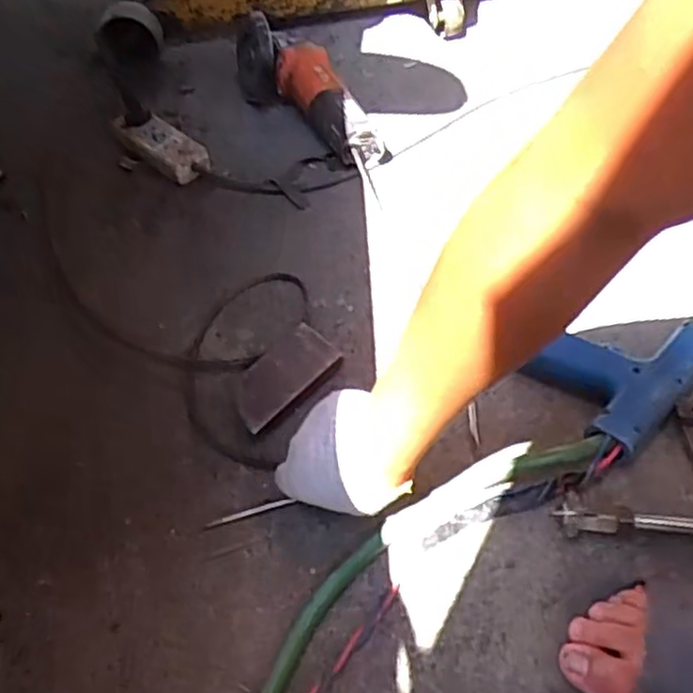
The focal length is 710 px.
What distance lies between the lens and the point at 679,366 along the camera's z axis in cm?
61.9

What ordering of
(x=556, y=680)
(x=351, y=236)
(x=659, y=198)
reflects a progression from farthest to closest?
(x=351, y=236), (x=556, y=680), (x=659, y=198)

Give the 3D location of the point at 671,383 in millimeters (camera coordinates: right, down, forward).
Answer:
(279, 32, 609)

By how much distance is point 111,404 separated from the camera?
718mm

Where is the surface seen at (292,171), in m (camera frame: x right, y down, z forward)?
(-0.070, -0.227, 0.920)

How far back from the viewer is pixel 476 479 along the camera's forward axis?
2.019 ft

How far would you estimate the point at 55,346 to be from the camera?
75.5 centimetres

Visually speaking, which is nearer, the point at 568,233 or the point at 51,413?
the point at 568,233

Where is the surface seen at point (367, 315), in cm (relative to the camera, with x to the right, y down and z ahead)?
(2.3, -3.3, 76.3)

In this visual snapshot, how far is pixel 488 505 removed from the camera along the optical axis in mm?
595

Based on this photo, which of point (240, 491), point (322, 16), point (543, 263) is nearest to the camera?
point (543, 263)

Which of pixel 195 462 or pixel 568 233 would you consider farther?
pixel 195 462

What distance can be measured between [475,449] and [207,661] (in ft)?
0.93

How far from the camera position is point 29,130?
0.97 m

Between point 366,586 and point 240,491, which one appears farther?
point 240,491

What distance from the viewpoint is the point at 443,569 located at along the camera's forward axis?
22.89 inches

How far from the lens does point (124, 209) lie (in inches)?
36.34

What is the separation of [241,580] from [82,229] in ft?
1.71

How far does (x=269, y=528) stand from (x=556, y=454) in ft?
0.82

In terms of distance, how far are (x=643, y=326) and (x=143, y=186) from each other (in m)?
0.65

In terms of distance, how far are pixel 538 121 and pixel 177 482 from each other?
66.6 cm

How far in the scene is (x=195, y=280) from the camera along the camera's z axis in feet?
2.67

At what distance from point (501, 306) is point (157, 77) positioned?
0.91 meters
